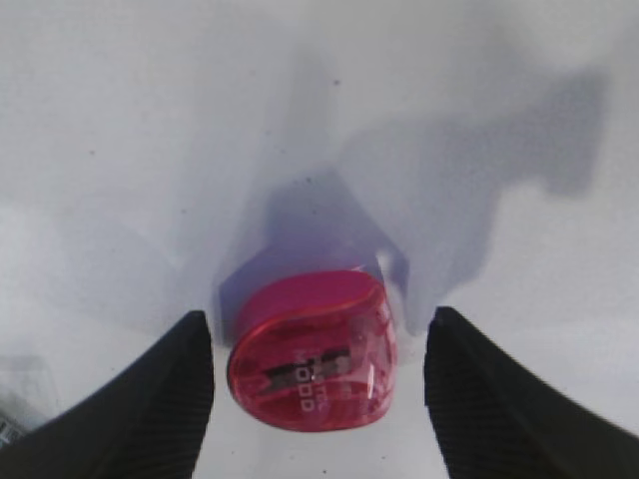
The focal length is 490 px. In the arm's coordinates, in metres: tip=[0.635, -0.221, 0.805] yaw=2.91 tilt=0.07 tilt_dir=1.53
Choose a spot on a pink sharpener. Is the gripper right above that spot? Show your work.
Pink sharpener: pixel (311, 363)
Where the gripper would land: (316, 323)
Gap right in the picture ≈ -0.002 m
Gap up in the picture ≈ -0.005 m
Picture right, in the arm's axes = (cos(yaw), sin(yaw)) = (cos(2.91), sin(2.91)) = (-0.973, 0.230)
Picture up, in the arm's axes = (-sin(yaw), cos(yaw)) = (-0.230, -0.973)
Move = gap right * picture right + gap up * picture up = -0.002 * (-0.973, 0.230) + (-0.005) * (-0.230, -0.973) = (0.003, 0.004) m
Target = tip + move = (0.635, -0.221) + (0.003, 0.004) = (0.638, -0.217) m
Length of the move = sqrt(0.003^2 + 0.004^2) = 0.005 m
Lined up (within 0.02 m)? 0.005 < 0.02, so yes
